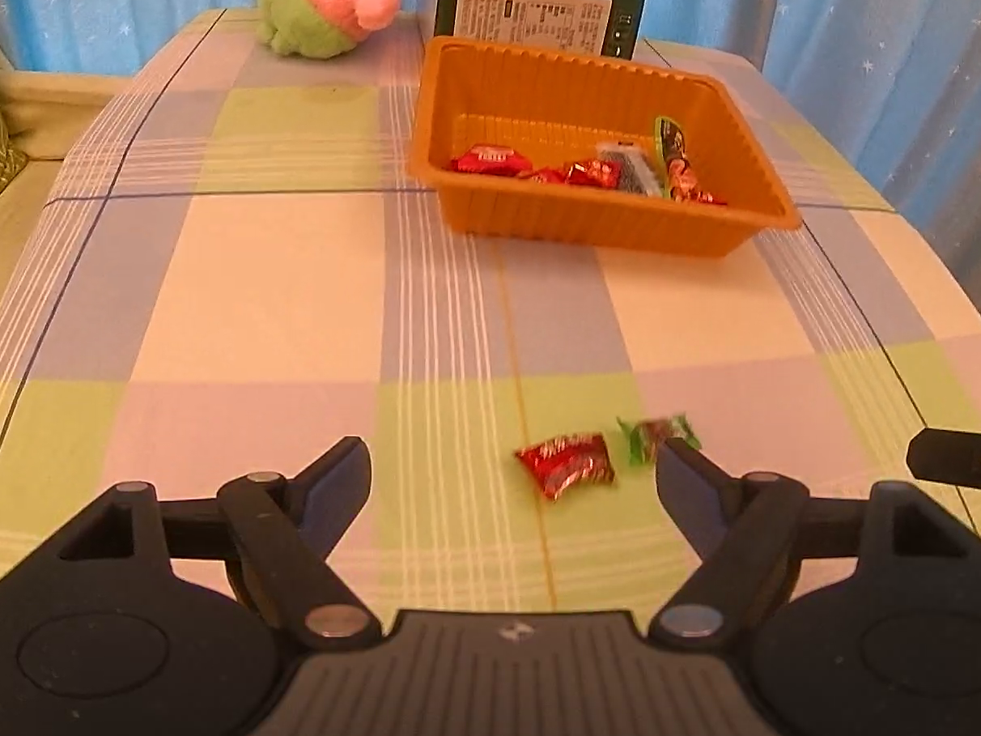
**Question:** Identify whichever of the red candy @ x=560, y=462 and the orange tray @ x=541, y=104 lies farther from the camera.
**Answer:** orange tray

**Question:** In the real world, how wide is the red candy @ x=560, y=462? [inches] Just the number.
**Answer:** 1.0

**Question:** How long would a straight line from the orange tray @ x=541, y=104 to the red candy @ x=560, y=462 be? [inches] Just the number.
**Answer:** 13.6

